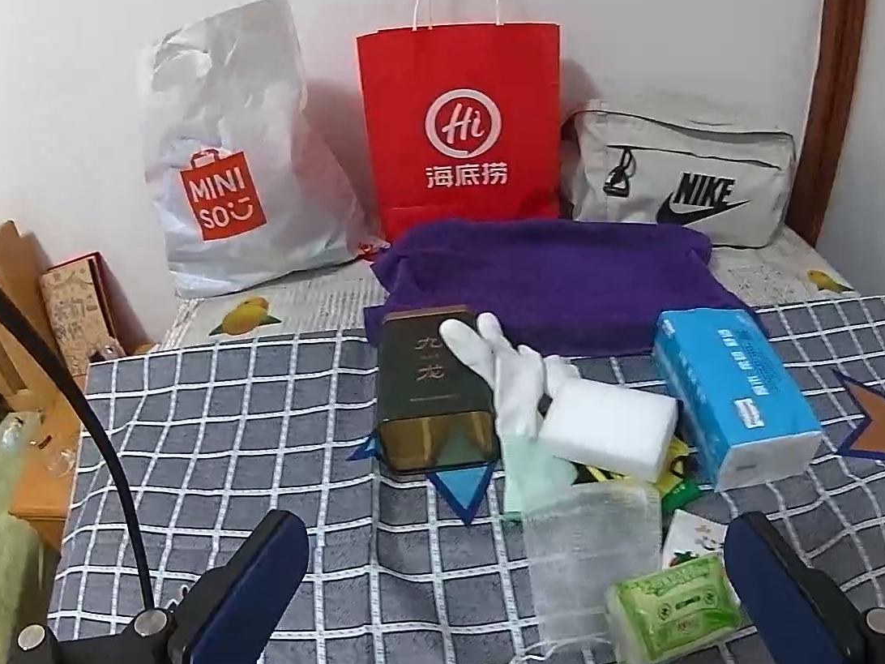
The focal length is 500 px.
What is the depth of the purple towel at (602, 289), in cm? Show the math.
True size: about 37.0 cm
Opposite edges: (378, 278), (735, 296)
Size in pixels = sqrt((735 - 378)^2 + (296 - 278)^2) = 357 px
Depth = focal length * true size / size in pixels = 500 * 37.0 / 357 = 51.8 cm
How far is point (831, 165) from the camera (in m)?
0.70
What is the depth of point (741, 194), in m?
0.59
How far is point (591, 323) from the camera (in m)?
0.43
